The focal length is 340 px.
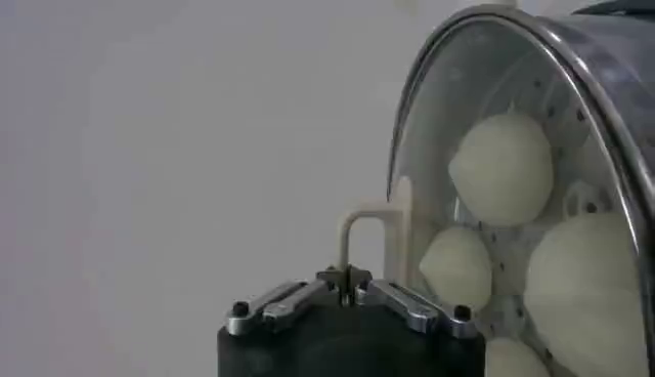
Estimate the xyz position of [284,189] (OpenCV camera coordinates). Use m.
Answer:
(-0.064, 0.000, 0.530)

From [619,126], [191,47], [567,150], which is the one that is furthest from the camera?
[191,47]

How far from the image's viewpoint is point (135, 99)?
506 millimetres

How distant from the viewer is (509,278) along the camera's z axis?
0.838 ft

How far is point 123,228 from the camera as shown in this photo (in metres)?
0.520

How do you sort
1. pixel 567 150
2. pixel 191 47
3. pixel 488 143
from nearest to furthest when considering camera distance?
pixel 567 150, pixel 488 143, pixel 191 47

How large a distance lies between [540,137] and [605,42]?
0.114 meters

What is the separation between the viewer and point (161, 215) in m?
0.521

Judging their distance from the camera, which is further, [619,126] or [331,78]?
[331,78]

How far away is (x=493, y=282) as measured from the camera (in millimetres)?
274

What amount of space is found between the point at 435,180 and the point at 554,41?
21.6 centimetres

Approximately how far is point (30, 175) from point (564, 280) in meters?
0.661

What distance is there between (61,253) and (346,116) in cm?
48.8

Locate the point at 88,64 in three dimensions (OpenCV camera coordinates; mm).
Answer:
(-353, -186, 500)

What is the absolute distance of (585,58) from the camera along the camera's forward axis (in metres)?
0.101

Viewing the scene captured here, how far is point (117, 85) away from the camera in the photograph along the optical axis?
0.503m

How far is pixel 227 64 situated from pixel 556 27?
18.48 inches

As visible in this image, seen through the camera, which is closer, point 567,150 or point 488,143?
point 567,150

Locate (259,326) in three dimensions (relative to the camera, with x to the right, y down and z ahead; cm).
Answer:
(-2.4, 5.1, 12.5)

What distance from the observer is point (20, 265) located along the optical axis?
1.693 ft

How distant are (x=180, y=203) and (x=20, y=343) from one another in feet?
1.087

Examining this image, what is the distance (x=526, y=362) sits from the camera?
21.6 centimetres

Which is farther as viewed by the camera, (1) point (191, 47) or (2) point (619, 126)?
(1) point (191, 47)
